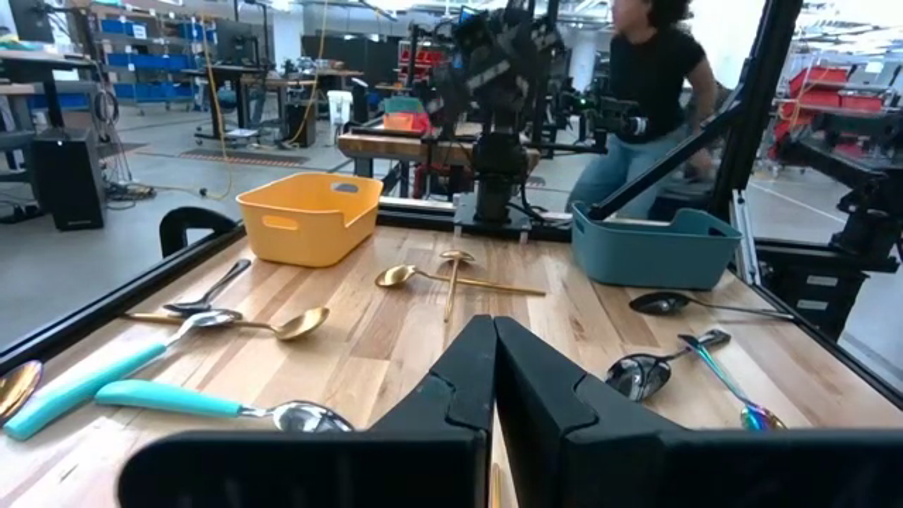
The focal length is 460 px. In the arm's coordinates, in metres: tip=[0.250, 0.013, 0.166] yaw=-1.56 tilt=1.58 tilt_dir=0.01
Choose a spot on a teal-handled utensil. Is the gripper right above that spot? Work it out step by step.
Teal-handled utensil: at (299, 415)
Where the gripper would land: below the image
Error right in the image: about -0.112 m
Error up in the image: about 0.175 m
Image right, in the arm's axes = (cos(yaw), sin(yaw)) = (cos(-1.56), sin(-1.56)) = (0.011, -1.000)
Image up, in the arm's axes = (-sin(yaw), cos(yaw)) = (1.000, 0.011)
Move = error right * image right + error up * image up = -0.112 * (0.011, -1.000) + 0.175 * (1.000, 0.011) = (0.174, 0.114) m
Target = tip + move = (0.250, 0.013) + (0.174, 0.114) = (0.424, 0.127) m
Distance to move = sqrt(0.174^2 + 0.114^2) = 0.208 m
Lined up (within 0.02 m)? 0.208 >= 0.02, so no
